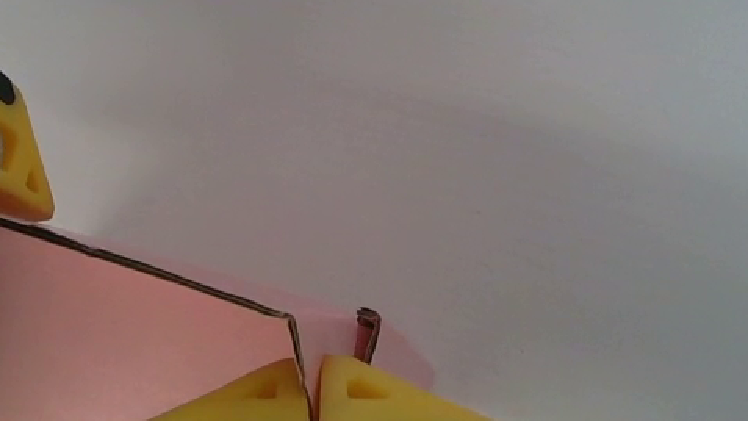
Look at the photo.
(1) Relative to the TCP, is the box at (121, 320) off to the right?
(A) No
(B) Yes
Solution: (A) No
